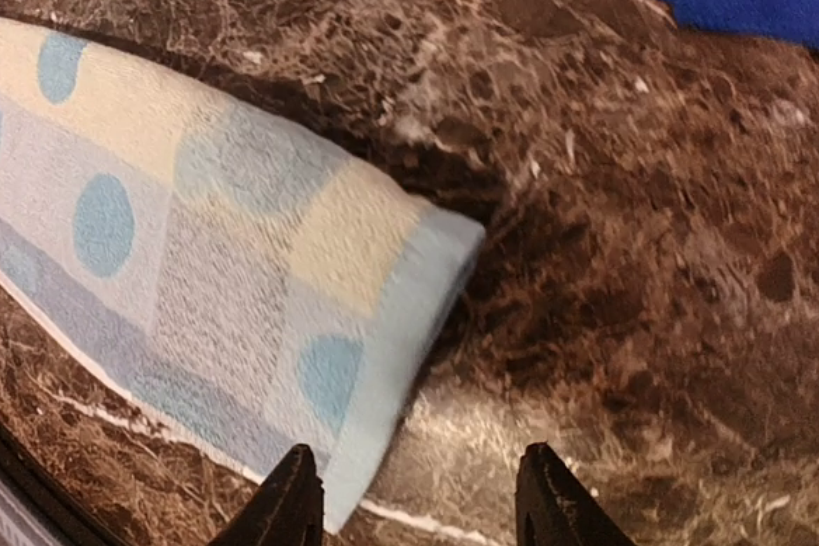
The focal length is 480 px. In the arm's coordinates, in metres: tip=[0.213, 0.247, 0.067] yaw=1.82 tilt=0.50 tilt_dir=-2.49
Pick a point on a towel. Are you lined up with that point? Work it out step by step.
Towel: at (251, 285)
Spot straight below the gripper: (458, 385)
Offset right in the picture ~ -0.062 m
Offset up in the picture ~ 0.033 m
Picture right, in the arm's axes = (cos(yaw), sin(yaw)) = (cos(1.82), sin(1.82)) = (-0.247, 0.969)
Picture up, in the arm's axes = (-sin(yaw), cos(yaw)) = (-0.969, -0.247)
Move = offset right * picture right + offset up * picture up = -0.062 * (-0.247, 0.969) + 0.033 * (-0.969, -0.247) = (-0.017, -0.068) m
New position = tip + move = (0.213, 0.247) + (-0.017, -0.068) = (0.196, 0.179) m
Distance to move = sqrt((-0.017)**2 + (-0.068)**2) = 0.070 m
Lined up (within 0.02 m)? 0.070 >= 0.02, so no
